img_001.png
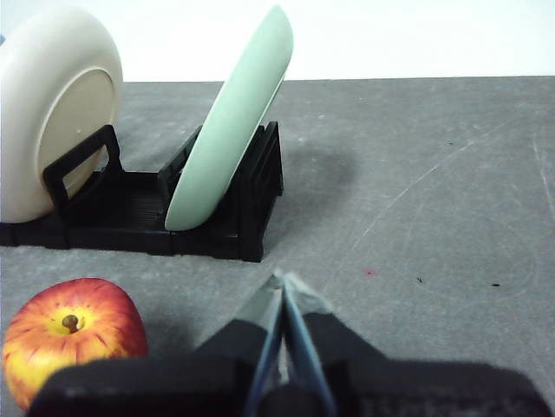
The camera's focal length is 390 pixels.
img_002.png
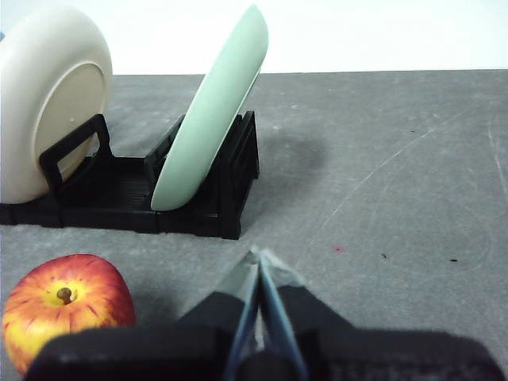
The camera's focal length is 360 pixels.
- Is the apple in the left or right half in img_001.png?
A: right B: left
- B
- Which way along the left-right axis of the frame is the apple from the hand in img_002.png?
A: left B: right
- A
